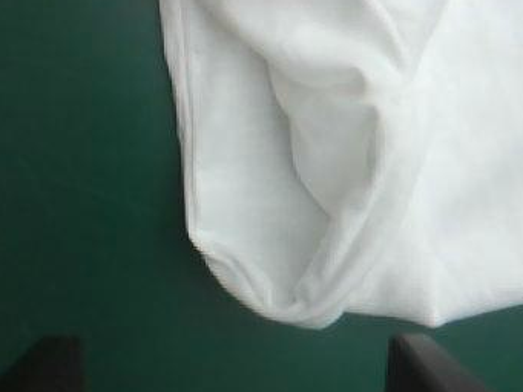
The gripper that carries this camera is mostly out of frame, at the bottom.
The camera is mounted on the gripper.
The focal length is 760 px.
Q1. Does aligning the hand with the T-shirt located at (516, 89) involve moving right?
A1. Yes

Q2. The T-shirt located at (516, 89): still ahead of the fingertips after they advance 10 inches in the direction they face?
A2. No

Q3. Figure out if the end effector must move up or down in its own image frame to point at the T-shirt located at (516, 89).
A3. Up

